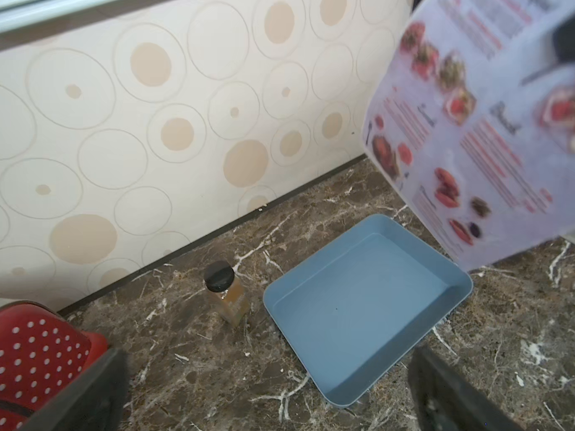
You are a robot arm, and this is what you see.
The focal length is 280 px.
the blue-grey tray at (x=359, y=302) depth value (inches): 17.6
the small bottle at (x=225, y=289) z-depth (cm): 39.7
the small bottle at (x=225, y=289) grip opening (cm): 4.9
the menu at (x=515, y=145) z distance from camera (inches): 5.1
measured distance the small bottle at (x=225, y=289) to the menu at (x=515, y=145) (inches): 13.7
